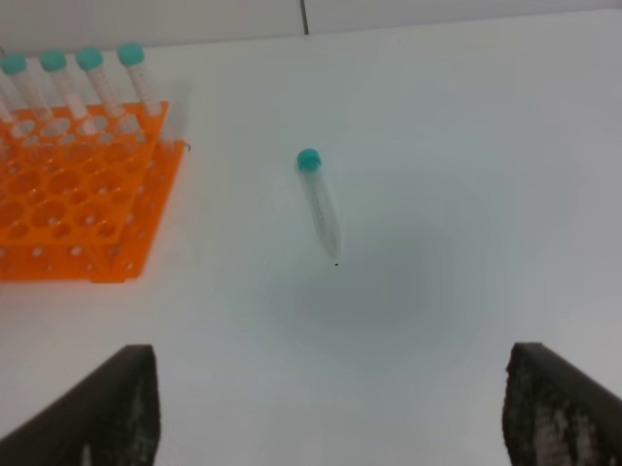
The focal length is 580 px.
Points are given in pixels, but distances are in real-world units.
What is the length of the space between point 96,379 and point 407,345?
1.047 ft

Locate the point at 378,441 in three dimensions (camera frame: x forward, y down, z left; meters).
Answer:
(0.366, 0.127, -0.043)

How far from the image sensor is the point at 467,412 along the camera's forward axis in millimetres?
371

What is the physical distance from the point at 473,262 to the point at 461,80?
0.239 m

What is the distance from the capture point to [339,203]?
507 millimetres

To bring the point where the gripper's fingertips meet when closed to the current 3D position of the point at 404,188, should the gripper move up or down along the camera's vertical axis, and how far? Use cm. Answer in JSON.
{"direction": "up", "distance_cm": 7.2}

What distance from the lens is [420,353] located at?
40.2 cm

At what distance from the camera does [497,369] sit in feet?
1.270

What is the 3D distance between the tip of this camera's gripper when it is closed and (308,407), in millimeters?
279

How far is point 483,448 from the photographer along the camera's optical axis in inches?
13.99

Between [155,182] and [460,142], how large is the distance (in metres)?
0.279

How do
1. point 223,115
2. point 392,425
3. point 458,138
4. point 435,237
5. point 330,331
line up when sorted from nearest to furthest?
point 392,425
point 330,331
point 435,237
point 458,138
point 223,115

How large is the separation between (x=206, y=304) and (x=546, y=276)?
0.836 feet

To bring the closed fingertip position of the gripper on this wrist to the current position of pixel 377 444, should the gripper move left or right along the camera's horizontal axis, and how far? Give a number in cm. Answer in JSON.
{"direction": "right", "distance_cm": 3.8}

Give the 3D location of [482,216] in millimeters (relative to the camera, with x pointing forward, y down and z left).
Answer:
(476, -17, -141)

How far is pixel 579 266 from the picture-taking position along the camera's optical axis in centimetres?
43.2

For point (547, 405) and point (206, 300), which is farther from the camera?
point (206, 300)

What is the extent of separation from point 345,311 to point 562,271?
0.161m

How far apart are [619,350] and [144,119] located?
0.420 meters

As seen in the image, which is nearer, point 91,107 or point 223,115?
point 91,107

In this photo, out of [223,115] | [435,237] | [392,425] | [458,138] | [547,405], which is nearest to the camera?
[547,405]

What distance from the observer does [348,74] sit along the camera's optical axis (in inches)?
25.00

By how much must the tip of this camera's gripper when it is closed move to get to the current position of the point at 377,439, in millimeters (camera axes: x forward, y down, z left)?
(247, 96, -38)

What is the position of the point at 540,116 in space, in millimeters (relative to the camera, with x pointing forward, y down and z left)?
(547, -111, -215)

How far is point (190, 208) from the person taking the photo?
1.730ft

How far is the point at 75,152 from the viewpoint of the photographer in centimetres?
52.1

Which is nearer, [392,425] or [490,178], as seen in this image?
[392,425]
